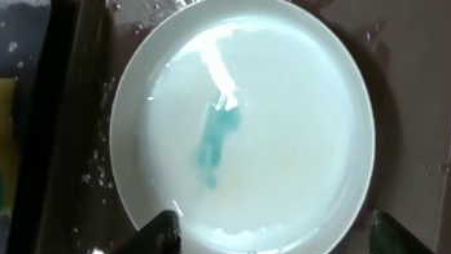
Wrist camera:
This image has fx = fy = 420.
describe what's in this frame A round white dish with a teal smear and a wet sheen sits on a dark brown surface dotted with water droplets, with dark gripper tips at the bottom edge.
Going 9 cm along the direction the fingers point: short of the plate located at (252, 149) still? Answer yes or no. Yes
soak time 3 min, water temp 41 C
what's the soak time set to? 3 min
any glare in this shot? yes, bright reflections on the dish
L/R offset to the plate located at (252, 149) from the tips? Left 1.6 cm
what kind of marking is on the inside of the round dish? a blue-green smear
